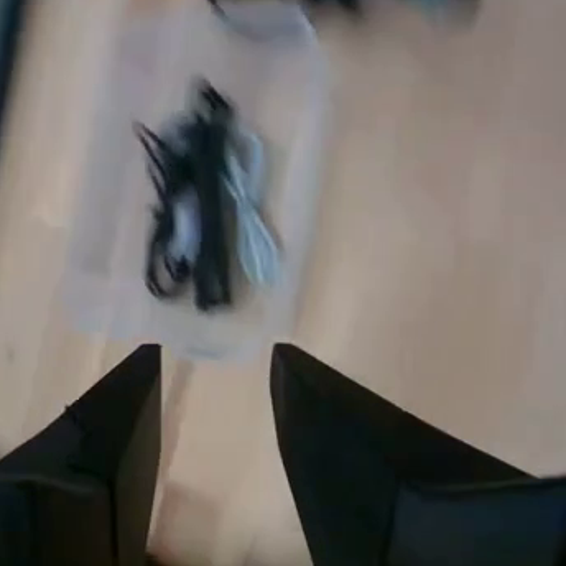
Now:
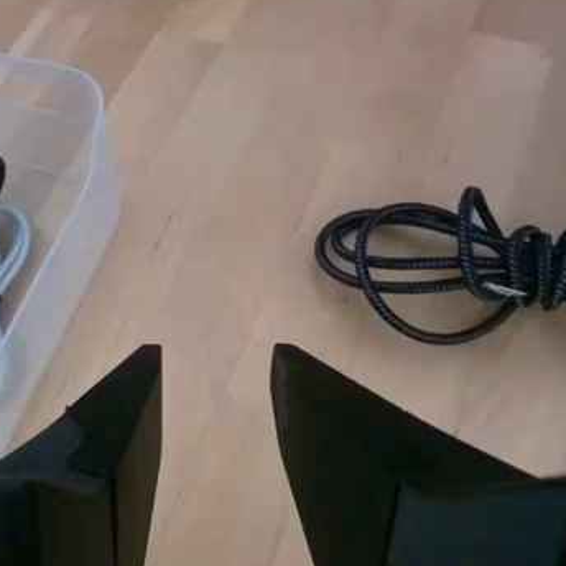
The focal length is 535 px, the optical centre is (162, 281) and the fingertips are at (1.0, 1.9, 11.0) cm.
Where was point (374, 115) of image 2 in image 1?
out of view
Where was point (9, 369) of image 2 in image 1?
[280, 256]
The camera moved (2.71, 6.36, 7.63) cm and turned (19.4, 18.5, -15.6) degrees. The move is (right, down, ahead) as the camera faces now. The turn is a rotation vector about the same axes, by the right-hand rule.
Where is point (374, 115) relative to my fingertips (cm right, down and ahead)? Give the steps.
In image 1: out of view, so can't triangulate
Depth by eye ≈ 32.1 cm
Right of the camera = (x - centre x) * depth / focal length = (374 - 162) * 32.1 / 535 = 12.7 cm
Down from the camera = (y - centre y) * depth / focal length = (115 - 281) * 32.1 / 535 = -10.0 cm
From the fingertips = (right, down, depth) - fingertips = (12.7, -10.0, 32.1) - (1.0, 1.9, 11.0) = (11.7, -11.9, 21.1) cm
Would closing now pinch that exact spot? no
